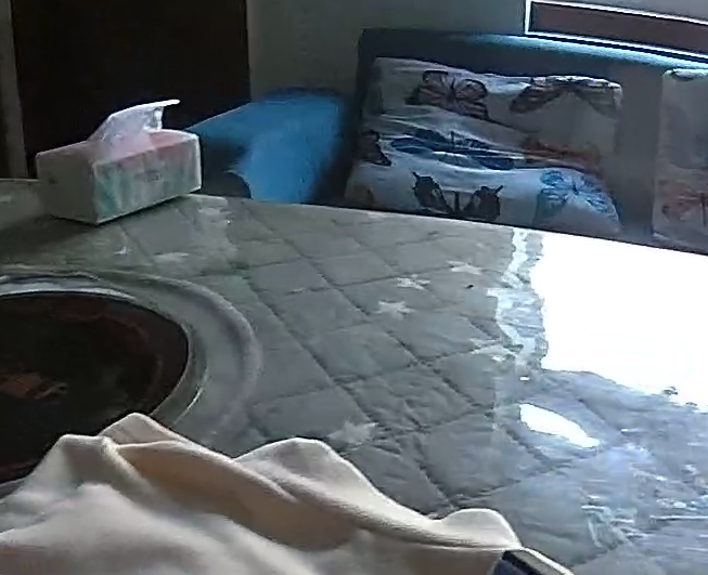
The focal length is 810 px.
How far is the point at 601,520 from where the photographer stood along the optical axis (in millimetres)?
314

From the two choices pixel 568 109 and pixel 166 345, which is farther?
pixel 568 109

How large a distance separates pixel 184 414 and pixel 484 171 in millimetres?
1448

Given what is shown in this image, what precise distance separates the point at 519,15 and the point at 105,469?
1951 mm

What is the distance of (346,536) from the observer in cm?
27.2

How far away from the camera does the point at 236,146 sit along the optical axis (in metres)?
1.48

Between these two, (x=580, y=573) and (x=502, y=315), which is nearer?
(x=580, y=573)

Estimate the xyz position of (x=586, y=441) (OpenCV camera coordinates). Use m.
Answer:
(0.112, 0.071, 0.370)

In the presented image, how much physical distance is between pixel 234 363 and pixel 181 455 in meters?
0.14

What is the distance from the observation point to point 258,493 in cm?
28.6

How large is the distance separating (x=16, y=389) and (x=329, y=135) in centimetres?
149.8

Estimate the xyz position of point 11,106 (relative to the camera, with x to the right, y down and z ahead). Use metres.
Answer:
(-1.157, -0.647, 2.554)

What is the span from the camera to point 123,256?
58.6 centimetres

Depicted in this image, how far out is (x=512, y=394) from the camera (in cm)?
40.8

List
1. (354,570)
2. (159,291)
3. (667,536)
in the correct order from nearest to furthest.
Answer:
(354,570) → (667,536) → (159,291)

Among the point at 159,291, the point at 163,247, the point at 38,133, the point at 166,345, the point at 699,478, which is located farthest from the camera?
the point at 38,133

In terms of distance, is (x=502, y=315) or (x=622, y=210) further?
(x=622, y=210)

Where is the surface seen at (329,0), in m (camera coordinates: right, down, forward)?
(-0.052, -0.792, 2.125)

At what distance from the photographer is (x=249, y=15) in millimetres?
2207

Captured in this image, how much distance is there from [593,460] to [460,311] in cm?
16.6

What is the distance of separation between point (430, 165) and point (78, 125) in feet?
5.04

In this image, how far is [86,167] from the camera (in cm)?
62.8

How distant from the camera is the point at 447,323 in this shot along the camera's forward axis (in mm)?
486
